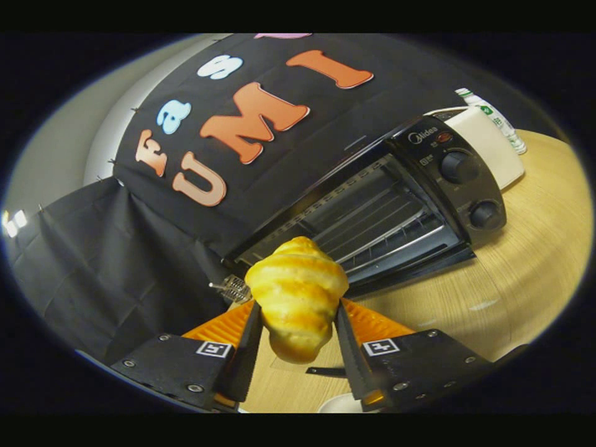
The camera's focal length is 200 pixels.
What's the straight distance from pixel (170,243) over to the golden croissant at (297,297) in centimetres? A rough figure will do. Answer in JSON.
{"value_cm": 171}
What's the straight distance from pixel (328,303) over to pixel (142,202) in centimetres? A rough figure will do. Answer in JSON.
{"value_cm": 184}
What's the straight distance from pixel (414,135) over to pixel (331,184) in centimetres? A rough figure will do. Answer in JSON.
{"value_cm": 11}
